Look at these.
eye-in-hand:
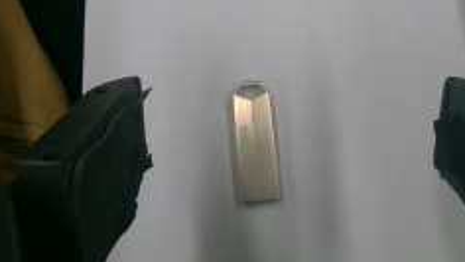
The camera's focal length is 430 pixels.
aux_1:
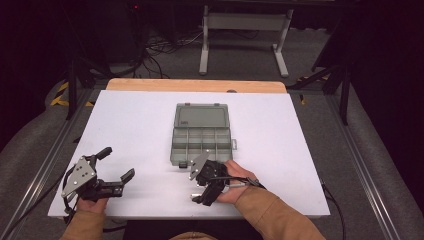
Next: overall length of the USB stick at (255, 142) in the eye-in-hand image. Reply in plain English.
From one end to the other, the USB stick at (255, 142) in the eye-in-hand image is roughly 3.9 cm.
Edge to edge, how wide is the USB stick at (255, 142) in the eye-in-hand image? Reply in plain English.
A grasp on the USB stick at (255, 142) in the eye-in-hand image requires a jaw opening of about 1.3 cm.
